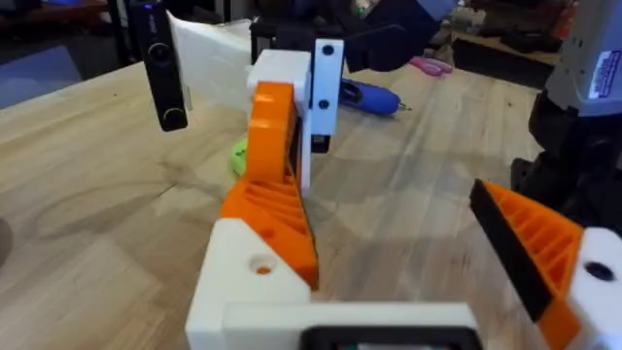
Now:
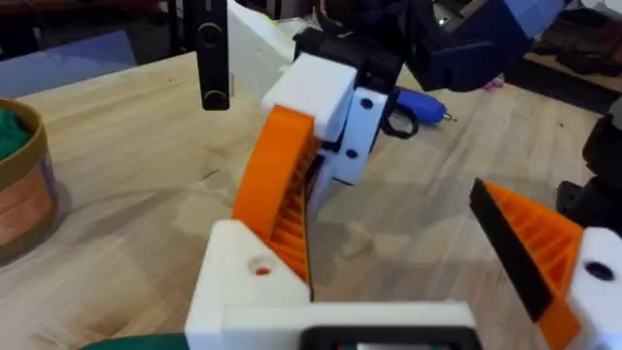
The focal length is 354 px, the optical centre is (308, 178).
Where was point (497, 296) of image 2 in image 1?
[464, 278]
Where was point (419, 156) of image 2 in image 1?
[378, 148]
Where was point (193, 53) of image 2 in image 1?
[142, 64]
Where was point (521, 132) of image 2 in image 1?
[473, 115]
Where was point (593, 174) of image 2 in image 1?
[541, 149]
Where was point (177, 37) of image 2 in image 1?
[124, 47]
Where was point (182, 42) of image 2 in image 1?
[130, 52]
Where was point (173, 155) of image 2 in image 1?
[125, 173]
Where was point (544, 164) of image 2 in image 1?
[497, 144]
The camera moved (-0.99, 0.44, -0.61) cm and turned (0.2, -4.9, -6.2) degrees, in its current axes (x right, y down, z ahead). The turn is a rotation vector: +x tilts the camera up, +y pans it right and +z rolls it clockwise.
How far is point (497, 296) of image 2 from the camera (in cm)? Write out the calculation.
Same point in image 1: (464, 278)
Lens distortion: small
Corrected for the turn = (464, 278) rotated by (-0.2, 4.9, 6.2) degrees = (489, 302)
Disparity in x = 489 - 497 = -8 px, too small to triangulate
Depth ≈ 35.4 cm
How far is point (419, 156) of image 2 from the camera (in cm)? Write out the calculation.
Same point in image 1: (378, 148)
Lens distortion: small
Corrected for the turn = (378, 148) rotated by (-0.2, 4.9, 6.2) degrees = (413, 158)
Disparity in x = 413 - 419 = -6 px, too small to triangulate
Depth ≈ 54.4 cm
